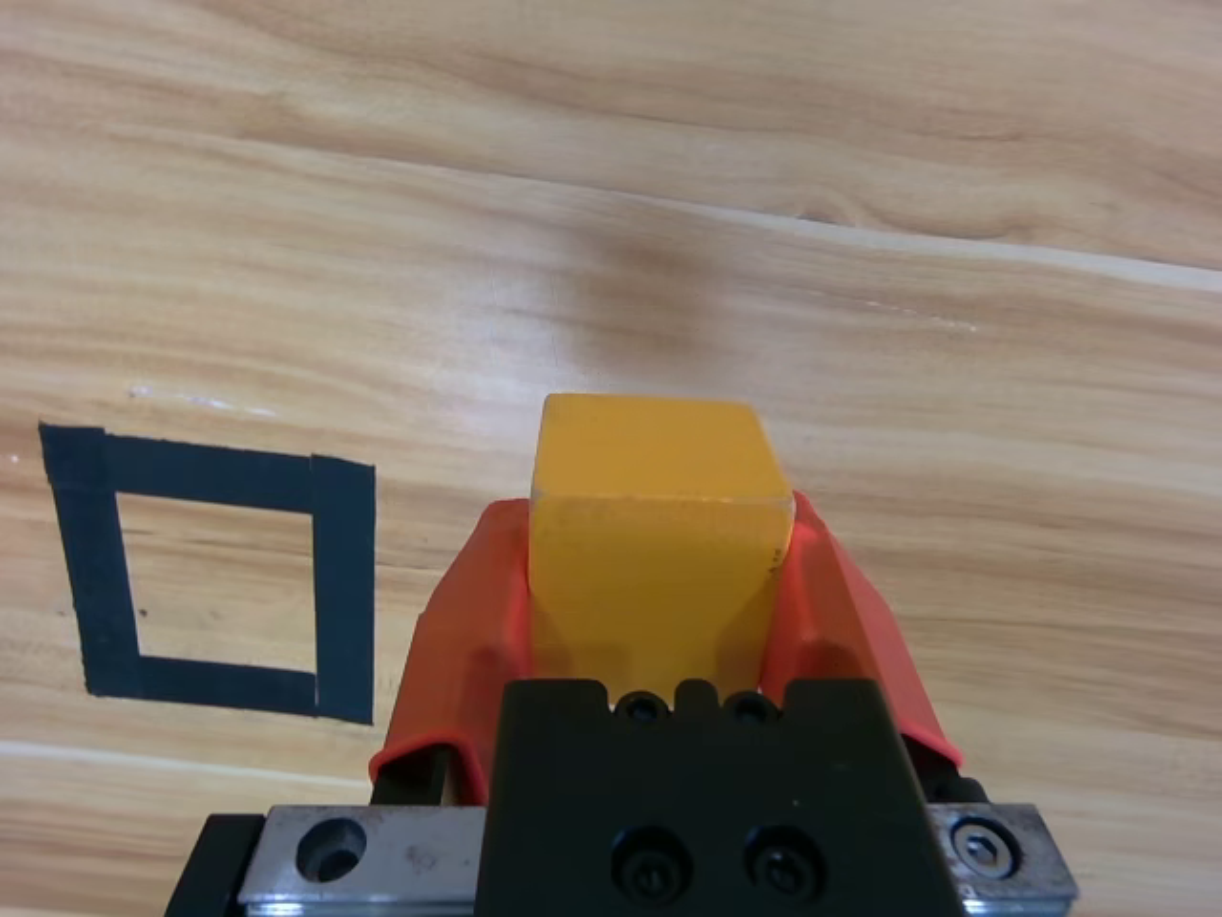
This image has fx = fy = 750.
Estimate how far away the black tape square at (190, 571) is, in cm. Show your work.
True size ≈ 10.1 cm
Edges: (65, 558), (373, 590)
Apparent size = √((373 - 65)² + (590 - 558)²) = 310 px
Depth = focal length × true size / apparent size = 750 × 10.1 / 310 = 24.4 cm
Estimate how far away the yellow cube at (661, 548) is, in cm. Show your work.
True size ≈ 4.0 cm
Edges: (528, 543), (784, 554)
Apparent size = √((784 - 528)² + (554 - 543)²) = 256 px
Depth = focal length × true size / apparent size = 750 × 4.0 / 256 = 11.7 cm
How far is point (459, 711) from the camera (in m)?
0.093
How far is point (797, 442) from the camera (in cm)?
22.3
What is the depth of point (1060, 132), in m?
0.188
